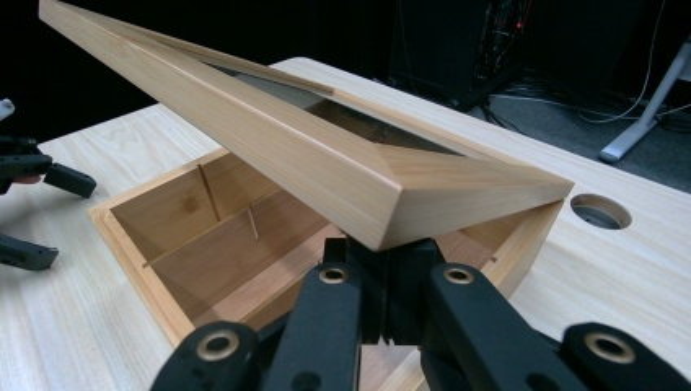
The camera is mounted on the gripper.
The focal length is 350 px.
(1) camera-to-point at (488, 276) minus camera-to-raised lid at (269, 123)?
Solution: ~10.4 centimetres.
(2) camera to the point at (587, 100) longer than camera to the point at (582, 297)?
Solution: Yes.
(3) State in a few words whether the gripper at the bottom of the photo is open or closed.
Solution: Closed, or nearly closed
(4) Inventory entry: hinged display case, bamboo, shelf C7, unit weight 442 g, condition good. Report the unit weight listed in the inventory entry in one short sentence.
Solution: The listed unit weight is 442 g.
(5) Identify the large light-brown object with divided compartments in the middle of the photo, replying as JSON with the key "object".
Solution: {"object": "wooden box"}
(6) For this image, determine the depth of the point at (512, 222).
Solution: ~27.0 centimetres.
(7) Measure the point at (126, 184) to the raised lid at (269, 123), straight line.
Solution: ~37.0 centimetres.
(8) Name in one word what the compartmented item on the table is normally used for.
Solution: Storage
